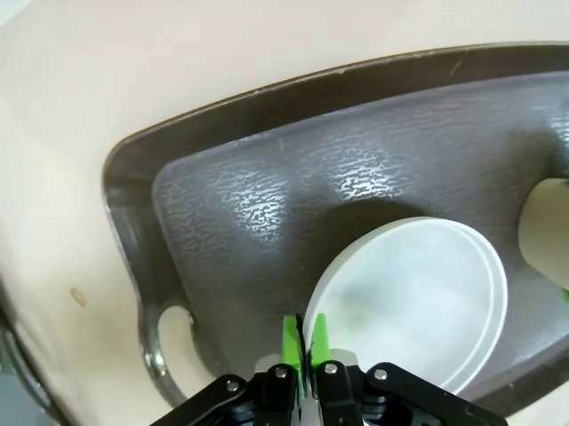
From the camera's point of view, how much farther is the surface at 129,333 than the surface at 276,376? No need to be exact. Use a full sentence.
Relative to the camera, the surface at 129,333 is deeper than the surface at 276,376 by 10 cm.
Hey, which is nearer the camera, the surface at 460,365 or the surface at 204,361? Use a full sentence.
Of the two, the surface at 460,365 and the surface at 204,361, the one nearest the camera is the surface at 460,365.
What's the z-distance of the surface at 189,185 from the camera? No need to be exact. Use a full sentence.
Measured from the camera, the surface at 189,185 is 17 cm away.
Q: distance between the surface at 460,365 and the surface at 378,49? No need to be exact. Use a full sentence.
The actual distance between the surface at 460,365 and the surface at 378,49 is close to 19 cm.
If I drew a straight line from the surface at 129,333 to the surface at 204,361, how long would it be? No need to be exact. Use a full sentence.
The segment joining the surface at 129,333 and the surface at 204,361 has a length of 5 cm.
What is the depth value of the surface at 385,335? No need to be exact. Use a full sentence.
The surface at 385,335 sits 17 cm from the camera.
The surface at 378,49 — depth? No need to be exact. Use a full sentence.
From the viewpoint of this photo, the surface at 378,49 is 16 cm away.
